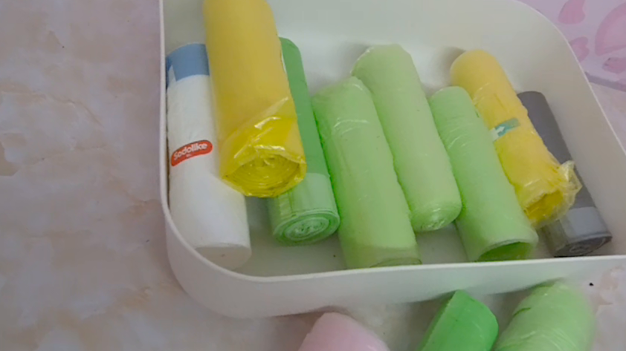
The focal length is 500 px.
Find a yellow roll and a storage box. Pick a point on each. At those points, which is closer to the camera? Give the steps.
Yellow roll: at (256, 119), depth ≈ 27.4 cm
Storage box: at (345, 8), depth ≈ 43.2 cm
Comparison: 27.4 < 43.2
Closer: yellow roll
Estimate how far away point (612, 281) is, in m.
0.439
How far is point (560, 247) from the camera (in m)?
0.398
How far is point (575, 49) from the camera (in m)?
0.612
